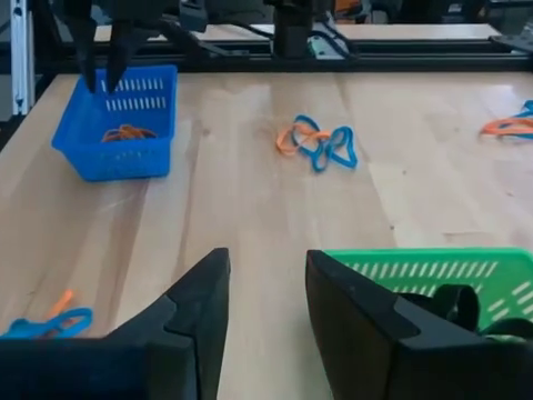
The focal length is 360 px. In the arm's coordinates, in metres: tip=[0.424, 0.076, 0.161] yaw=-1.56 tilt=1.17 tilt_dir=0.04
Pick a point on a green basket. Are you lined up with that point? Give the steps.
Green basket: pixel (511, 282)
Where the gripper would land if lowered vertically: below the picture
Offset right in the picture ~ 0.173 m
Offset up in the picture ~ 0.074 m
Picture right, in the arm's axes = (cos(yaw), sin(yaw)) = (cos(-1.56), sin(-1.56)) = (0.011, -1.000)
Picture up, in the arm's axes = (-sin(yaw), cos(yaw)) = (1.000, 0.011)
Move = offset right * picture right + offset up * picture up = 0.173 * (0.011, -1.000) + 0.074 * (1.000, 0.011) = (0.076, -0.172) m
New position = tip + move = (0.424, 0.076) + (0.076, -0.172) = (0.500, -0.096) m
Distance to move = sqrt(0.076**2 + (-0.172)**2) = 0.188 m
Lined up (within 0.02 m)? 0.188 >= 0.02, so no
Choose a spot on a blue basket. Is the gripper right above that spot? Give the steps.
Blue basket: pixel (140, 105)
Where the gripper would land if lowered vertically: below the picture
Offset right in the picture ~ -0.142 m
Offset up in the picture ~ 0.349 m
Picture right, in the arm's axes = (cos(yaw), sin(yaw)) = (cos(-1.56), sin(-1.56)) = (0.011, -1.000)
Picture up, in the arm's axes = (-sin(yaw), cos(yaw)) = (1.000, 0.011)
Move = offset right * picture right + offset up * picture up = -0.142 * (0.011, -1.000) + 0.349 * (1.000, 0.011) = (0.347, 0.146) m
New position = tip + move = (0.424, 0.076) + (0.347, 0.146) = (0.771, 0.222) m
Distance to move = sqrt(0.347**2 + 0.146**2) = 0.376 m
Lined up (within 0.02 m)? 0.376 >= 0.02, so no
